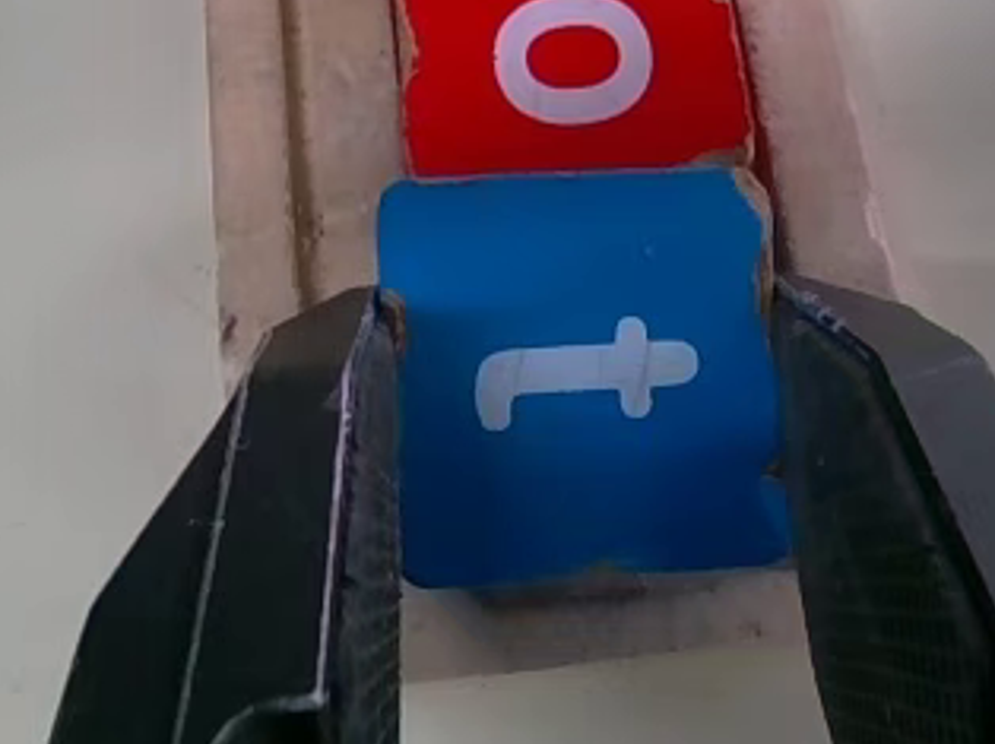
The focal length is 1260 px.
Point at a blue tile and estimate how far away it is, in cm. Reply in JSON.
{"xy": [590, 387], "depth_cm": 9.5}
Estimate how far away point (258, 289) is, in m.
0.117
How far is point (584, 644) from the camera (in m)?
0.105
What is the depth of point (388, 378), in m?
0.092
